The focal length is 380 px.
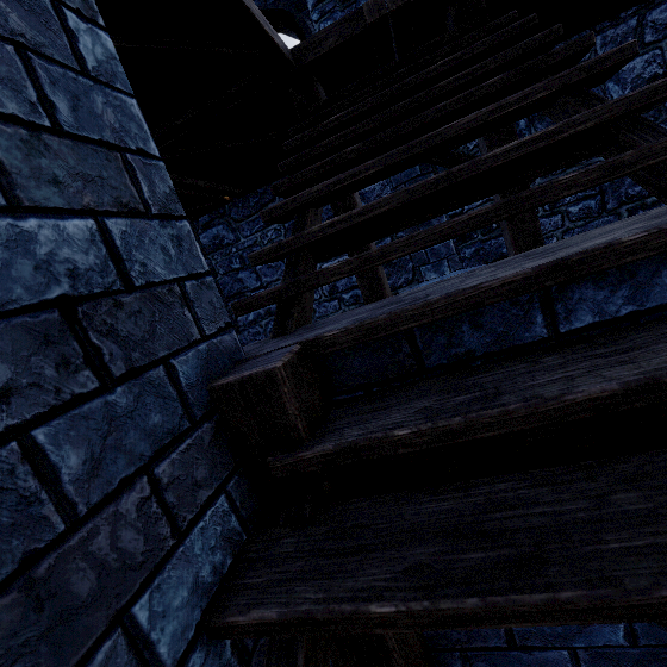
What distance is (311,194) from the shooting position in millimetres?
2047

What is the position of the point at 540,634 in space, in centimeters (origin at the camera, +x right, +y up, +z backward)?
(73, -107, -133)

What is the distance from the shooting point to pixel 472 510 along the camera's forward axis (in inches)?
33.2

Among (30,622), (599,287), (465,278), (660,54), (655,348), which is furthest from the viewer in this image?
(660,54)

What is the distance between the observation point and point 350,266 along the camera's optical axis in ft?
4.63

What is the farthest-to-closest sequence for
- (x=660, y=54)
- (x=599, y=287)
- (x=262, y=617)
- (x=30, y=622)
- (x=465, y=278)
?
1. (x=660, y=54)
2. (x=465, y=278)
3. (x=599, y=287)
4. (x=262, y=617)
5. (x=30, y=622)

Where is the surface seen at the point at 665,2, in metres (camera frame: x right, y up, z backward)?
(4.01, 4.00, -4.83)

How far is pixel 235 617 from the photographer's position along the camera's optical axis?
788 millimetres

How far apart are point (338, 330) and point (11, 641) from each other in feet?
2.95

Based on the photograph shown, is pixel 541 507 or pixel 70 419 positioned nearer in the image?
pixel 70 419

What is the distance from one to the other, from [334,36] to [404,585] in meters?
3.76

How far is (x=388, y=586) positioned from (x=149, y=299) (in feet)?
2.81

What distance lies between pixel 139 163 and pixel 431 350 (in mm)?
1013

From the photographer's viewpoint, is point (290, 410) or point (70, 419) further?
point (290, 410)

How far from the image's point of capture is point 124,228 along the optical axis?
97 centimetres

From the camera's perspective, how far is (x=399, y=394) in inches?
44.5

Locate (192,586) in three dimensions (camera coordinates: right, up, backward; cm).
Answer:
(-31, -56, -82)

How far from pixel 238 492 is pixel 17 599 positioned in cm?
57

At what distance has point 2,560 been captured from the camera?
0.54m

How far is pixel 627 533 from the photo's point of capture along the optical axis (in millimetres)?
665

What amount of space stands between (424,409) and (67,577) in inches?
31.3

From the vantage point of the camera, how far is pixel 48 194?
795 mm
